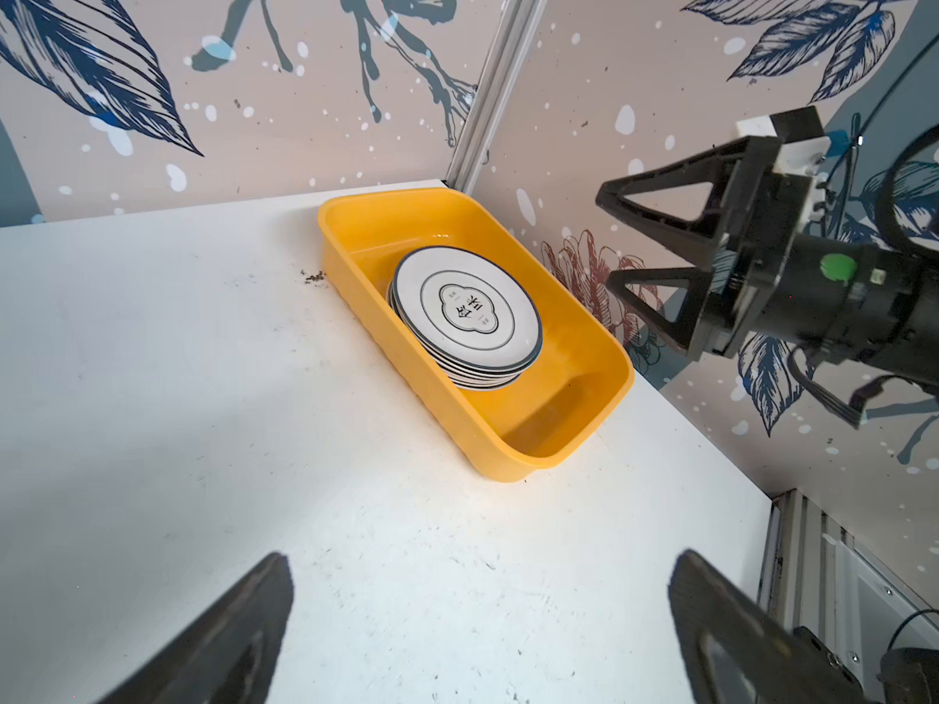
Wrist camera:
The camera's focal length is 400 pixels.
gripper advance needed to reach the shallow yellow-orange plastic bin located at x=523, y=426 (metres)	0.290
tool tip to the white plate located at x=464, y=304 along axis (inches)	14.5
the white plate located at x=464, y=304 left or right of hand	left
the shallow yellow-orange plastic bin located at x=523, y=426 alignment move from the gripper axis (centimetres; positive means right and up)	5.3, -18.5
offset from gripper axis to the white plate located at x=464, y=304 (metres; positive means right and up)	-0.012, -0.080
